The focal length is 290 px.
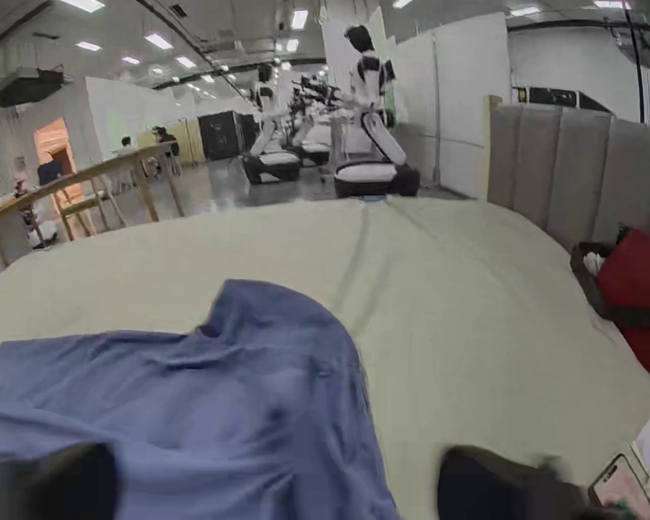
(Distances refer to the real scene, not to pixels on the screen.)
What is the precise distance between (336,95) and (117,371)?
7.141 feet

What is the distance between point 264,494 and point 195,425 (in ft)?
0.314

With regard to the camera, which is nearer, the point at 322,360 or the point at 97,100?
the point at 322,360

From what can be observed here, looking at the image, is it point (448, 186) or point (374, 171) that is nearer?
point (374, 171)

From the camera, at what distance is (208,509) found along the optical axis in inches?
5.74

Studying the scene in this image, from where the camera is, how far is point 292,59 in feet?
21.902

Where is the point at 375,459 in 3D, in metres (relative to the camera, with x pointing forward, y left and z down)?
(0.191, -0.046, 0.155)

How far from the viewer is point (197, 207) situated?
9.984 ft

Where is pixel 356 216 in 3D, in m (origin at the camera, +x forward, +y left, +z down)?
(0.763, -0.083, -0.115)

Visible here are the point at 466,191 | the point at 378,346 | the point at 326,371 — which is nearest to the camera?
the point at 326,371

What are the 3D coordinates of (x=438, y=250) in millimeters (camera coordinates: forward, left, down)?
(566, -230, -26)

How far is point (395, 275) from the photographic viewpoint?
1.561 feet

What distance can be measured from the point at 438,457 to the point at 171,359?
0.981ft

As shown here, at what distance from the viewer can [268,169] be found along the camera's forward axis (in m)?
3.435

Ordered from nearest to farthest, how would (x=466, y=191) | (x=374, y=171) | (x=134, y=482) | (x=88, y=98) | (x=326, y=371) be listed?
(x=134, y=482)
(x=326, y=371)
(x=374, y=171)
(x=466, y=191)
(x=88, y=98)

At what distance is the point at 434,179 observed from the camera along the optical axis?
3110 millimetres

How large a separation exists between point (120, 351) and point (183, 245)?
39.0 centimetres

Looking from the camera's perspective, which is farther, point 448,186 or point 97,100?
point 97,100

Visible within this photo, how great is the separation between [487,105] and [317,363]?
102.6cm

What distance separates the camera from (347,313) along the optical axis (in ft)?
1.260

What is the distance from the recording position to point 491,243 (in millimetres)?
598

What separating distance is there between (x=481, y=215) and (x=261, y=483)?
845mm

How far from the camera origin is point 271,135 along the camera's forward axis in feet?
11.201
